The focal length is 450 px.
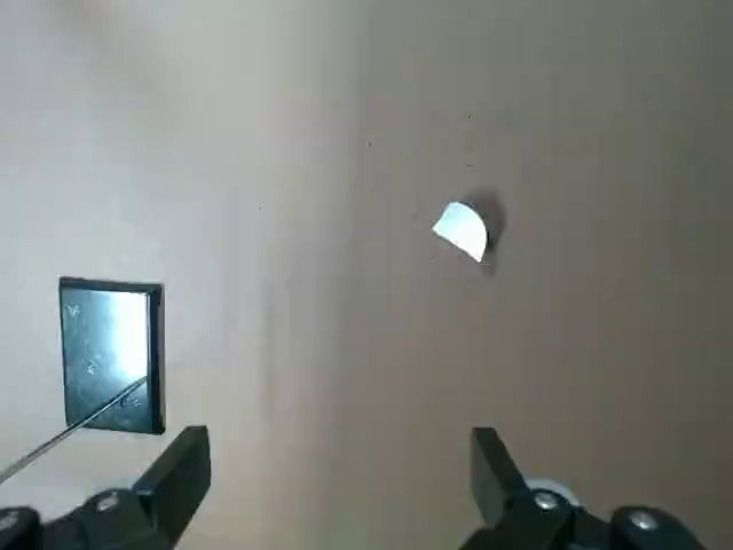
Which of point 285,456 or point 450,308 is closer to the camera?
point 450,308

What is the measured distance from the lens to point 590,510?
0.60m

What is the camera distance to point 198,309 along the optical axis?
1.885 ft

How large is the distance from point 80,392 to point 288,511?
325mm

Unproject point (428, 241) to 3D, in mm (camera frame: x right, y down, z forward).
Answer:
(75, -44, 546)

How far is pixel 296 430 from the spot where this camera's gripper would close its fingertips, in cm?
47.4

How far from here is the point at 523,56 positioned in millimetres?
505

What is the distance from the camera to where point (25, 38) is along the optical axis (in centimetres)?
52.8

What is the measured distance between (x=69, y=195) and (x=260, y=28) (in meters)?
0.32

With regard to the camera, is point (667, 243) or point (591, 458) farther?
point (591, 458)

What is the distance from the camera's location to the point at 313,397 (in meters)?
0.59

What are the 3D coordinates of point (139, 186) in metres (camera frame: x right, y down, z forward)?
(-0.286, -0.114, 0.551)

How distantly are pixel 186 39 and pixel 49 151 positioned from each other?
22.3 centimetres

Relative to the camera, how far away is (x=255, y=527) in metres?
0.62

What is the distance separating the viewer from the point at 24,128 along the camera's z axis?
546 millimetres

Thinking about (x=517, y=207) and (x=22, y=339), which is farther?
(x=22, y=339)

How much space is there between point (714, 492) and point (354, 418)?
485 mm

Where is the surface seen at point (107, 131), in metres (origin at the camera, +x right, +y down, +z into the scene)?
(-0.321, -0.180, 0.541)

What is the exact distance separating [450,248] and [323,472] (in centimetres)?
34.9

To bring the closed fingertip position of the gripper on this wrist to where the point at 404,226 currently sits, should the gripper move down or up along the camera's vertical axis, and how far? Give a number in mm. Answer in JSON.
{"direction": "up", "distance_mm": 117}

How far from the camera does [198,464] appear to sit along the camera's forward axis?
13.0 centimetres

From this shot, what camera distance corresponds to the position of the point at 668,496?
587 millimetres

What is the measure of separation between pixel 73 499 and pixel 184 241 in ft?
1.37

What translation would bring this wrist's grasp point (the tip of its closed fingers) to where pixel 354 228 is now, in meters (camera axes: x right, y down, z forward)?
(-0.008, -0.114, 0.392)

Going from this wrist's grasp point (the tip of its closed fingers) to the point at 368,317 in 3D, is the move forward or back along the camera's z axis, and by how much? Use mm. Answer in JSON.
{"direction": "forward", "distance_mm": 410}
